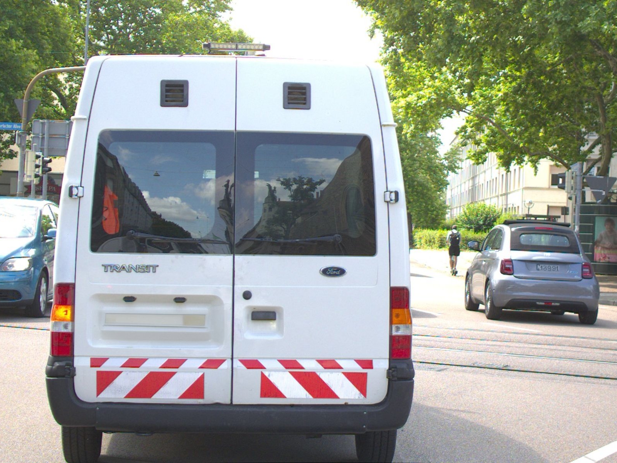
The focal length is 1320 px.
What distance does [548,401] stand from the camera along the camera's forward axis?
10815 mm

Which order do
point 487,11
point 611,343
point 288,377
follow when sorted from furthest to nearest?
point 487,11
point 611,343
point 288,377

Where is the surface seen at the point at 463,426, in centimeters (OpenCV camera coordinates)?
(110, 137, 936)

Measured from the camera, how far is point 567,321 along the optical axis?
20.4 metres

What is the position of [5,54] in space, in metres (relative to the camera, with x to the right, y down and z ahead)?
(-12.06, -7.00, 52.58)

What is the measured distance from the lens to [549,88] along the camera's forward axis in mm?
51642

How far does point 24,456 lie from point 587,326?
13070mm

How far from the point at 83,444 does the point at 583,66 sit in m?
46.3

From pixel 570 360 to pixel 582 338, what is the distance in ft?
10.3

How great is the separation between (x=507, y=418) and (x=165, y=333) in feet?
12.7

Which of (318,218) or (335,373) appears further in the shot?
(318,218)

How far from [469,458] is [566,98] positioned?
182 feet

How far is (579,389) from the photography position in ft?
38.4

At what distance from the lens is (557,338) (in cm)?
1677

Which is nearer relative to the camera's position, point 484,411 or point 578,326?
point 484,411

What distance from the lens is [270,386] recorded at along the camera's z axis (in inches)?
267

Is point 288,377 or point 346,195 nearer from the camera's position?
point 288,377

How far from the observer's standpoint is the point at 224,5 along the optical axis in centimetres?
7962

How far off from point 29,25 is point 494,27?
24.5m

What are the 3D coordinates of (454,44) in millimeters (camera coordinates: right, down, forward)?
(3776, -4793, 34109)

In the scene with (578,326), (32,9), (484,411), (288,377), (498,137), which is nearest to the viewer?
(288,377)

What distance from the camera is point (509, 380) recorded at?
12081 mm

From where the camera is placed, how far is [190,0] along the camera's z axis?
7637 centimetres
